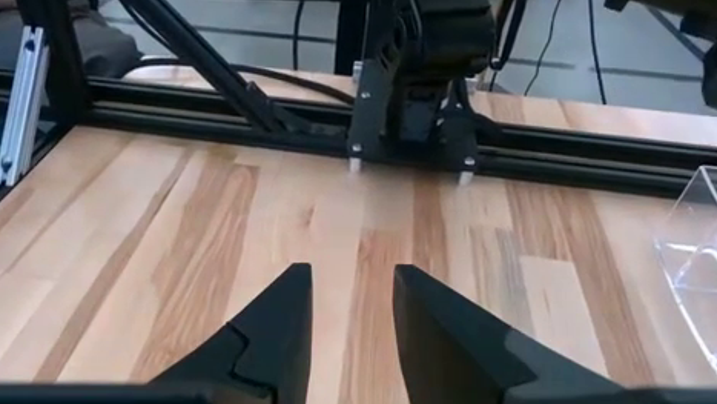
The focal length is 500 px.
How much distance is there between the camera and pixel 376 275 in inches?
15.54

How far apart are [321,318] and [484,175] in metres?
0.241

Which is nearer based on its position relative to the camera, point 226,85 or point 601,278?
point 601,278

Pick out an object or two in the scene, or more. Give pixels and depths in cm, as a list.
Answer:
- table (350, 321): 35.8 cm

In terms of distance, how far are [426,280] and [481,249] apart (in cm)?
34.5

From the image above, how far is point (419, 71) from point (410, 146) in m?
0.082

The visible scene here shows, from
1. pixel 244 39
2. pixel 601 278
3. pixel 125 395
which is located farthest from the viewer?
pixel 244 39

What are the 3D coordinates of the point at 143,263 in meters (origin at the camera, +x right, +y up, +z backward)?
(-0.170, -0.049, -0.377)

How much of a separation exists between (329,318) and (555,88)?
2.455m

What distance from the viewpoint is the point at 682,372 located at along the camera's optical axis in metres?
0.357

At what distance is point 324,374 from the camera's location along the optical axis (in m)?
0.324

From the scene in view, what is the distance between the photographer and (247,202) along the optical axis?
44.4 cm

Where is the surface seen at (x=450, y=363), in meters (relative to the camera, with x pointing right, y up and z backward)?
(0.013, -0.023, -0.074)

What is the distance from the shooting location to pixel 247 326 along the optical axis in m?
0.073

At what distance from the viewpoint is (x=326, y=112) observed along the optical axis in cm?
53.9

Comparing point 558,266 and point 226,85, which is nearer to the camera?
point 558,266

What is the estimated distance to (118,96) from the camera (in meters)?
0.544

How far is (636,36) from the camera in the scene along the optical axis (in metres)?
3.179
